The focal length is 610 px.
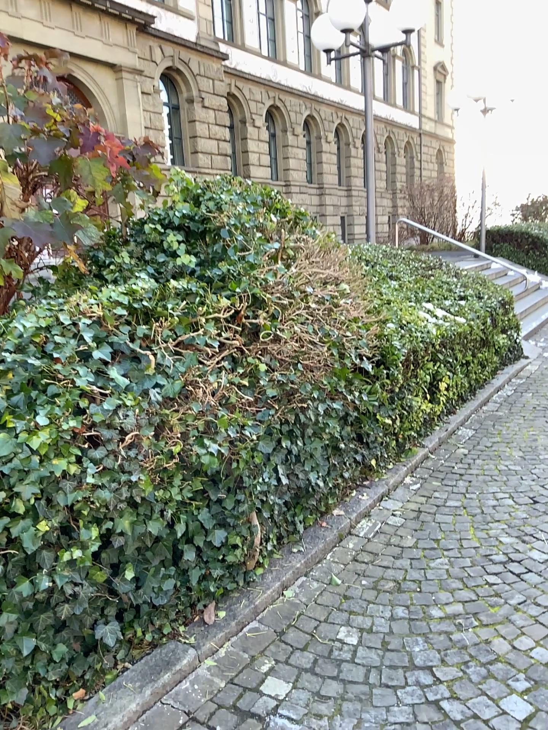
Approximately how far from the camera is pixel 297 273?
11.4 ft

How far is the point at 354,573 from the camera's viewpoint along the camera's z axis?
9.59 ft

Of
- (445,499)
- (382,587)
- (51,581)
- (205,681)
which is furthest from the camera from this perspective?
(445,499)

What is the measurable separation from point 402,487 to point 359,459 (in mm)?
346

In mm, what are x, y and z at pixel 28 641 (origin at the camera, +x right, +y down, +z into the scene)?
(-789, 920, 1955)

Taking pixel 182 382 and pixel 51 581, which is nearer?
pixel 51 581

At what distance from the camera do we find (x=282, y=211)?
4.12m

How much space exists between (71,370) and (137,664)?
1126 mm

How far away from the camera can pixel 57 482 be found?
6.46ft

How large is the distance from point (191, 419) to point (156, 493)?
0.32 metres

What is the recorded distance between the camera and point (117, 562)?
2.31m

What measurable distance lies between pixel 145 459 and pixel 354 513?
5.52ft

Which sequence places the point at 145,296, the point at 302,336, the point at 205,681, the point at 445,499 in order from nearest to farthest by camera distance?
the point at 205,681 < the point at 145,296 < the point at 302,336 < the point at 445,499

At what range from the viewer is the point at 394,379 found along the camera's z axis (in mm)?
4320

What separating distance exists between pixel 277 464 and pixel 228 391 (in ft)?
1.89

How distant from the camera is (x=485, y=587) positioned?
271 centimetres

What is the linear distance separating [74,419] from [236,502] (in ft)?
3.44

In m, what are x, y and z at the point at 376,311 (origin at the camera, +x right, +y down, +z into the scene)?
(0.75, -0.33, 4.35)

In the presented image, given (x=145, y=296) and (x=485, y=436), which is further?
(x=485, y=436)

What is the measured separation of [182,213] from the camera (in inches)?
126

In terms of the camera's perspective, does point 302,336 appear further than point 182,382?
Yes

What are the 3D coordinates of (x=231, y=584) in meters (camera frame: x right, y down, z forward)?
(-0.19, 1.03, 2.74)

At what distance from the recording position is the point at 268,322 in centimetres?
306
